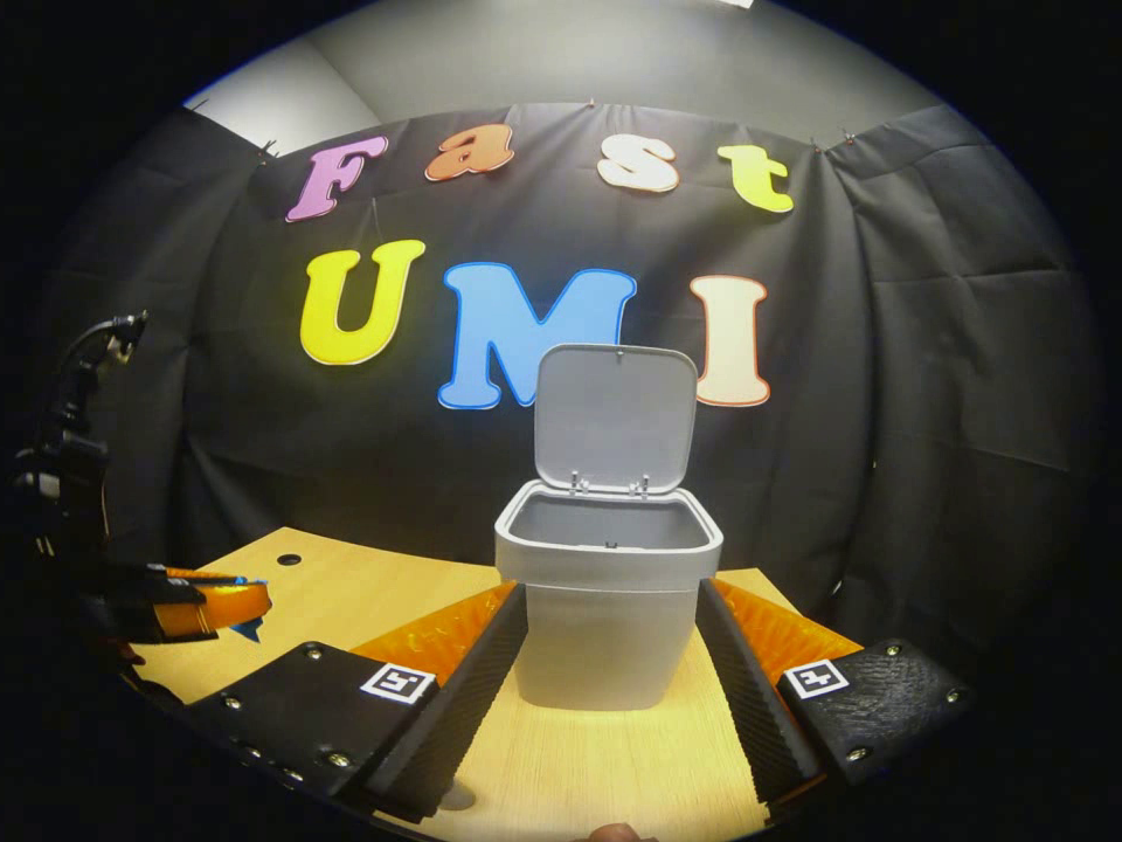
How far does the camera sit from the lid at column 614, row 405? Its depth is about 44.2 cm.
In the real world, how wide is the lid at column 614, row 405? Close to 19.3 cm.
